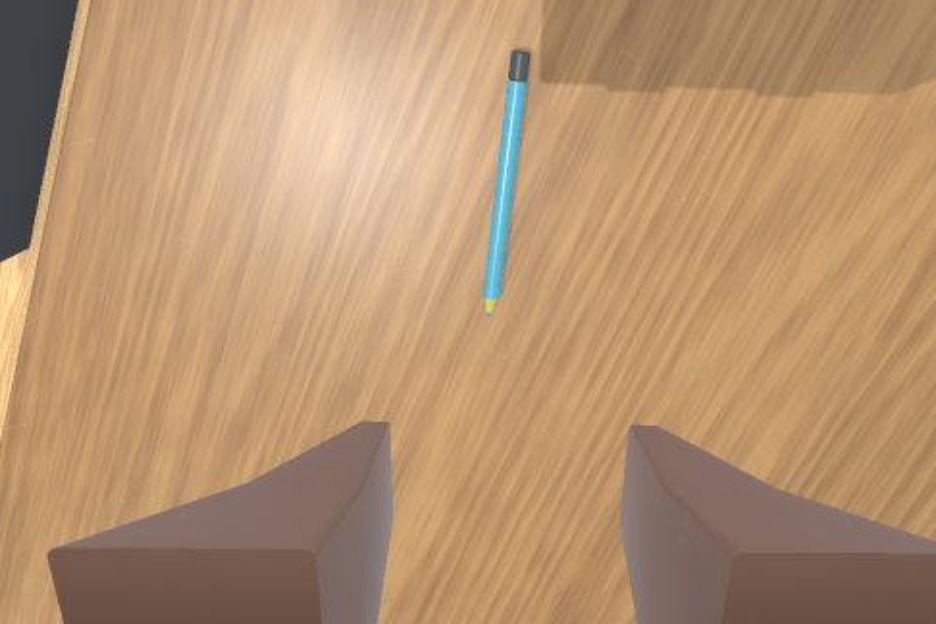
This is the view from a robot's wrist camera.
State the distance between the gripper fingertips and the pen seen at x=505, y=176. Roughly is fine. ~27 centimetres
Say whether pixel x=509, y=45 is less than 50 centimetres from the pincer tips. yes
